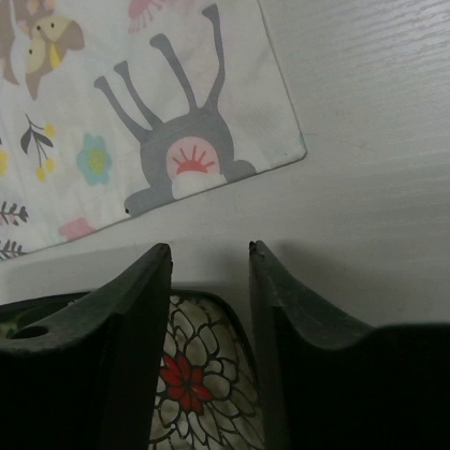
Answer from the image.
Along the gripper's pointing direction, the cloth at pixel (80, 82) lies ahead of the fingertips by 96 millimetres.
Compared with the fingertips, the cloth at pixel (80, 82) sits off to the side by 65 millimetres to the left.
